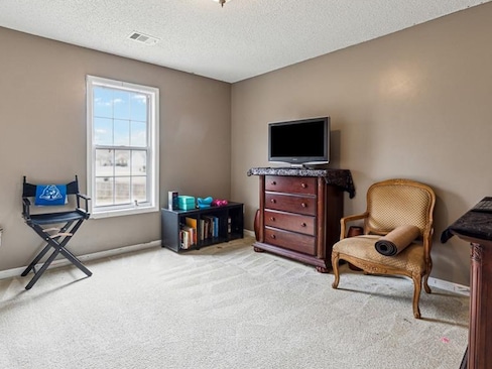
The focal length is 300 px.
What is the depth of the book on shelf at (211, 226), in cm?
423.4
